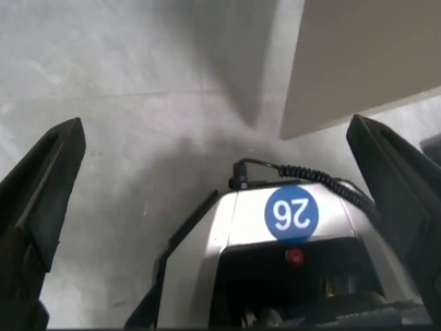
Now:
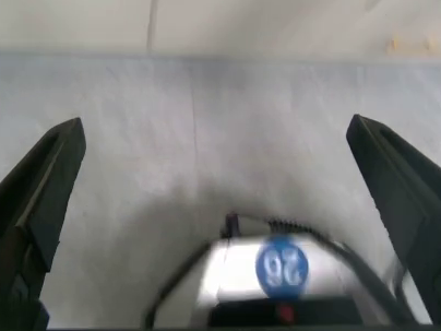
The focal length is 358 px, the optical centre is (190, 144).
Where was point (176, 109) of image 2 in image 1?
[178, 42]
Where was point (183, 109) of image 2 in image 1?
[186, 41]
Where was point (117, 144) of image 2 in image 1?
[119, 81]
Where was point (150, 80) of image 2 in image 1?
[149, 11]
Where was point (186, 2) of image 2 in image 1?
out of view
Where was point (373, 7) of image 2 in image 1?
out of view
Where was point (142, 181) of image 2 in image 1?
[147, 118]
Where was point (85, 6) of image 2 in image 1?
out of view
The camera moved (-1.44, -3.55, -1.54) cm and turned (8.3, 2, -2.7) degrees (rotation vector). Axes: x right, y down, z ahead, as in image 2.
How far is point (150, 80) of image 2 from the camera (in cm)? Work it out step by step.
In image 1: (149, 11)
Lens distortion: small
Corrected for the turn = (149, 11) rotated by (-8.3, -2, 2.7) degrees = (143, 65)
Parallax in y = 65 - 80 = -15 px
Pixels from centre = 65 - 144 = -79 px
Depth = (focal length · move down - pixels from centre · move ahead) / parallax = (358 · (-3.55) - (-79) · (-1.54)) / (-15) = (-1270.9 - 121.66) / (-15) = -1392.56 / (-15) = 92.8 cm
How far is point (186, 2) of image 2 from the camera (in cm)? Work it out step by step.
In image 1: out of view, so can't triangulate
Depth by eye ≈ 65.8 cm
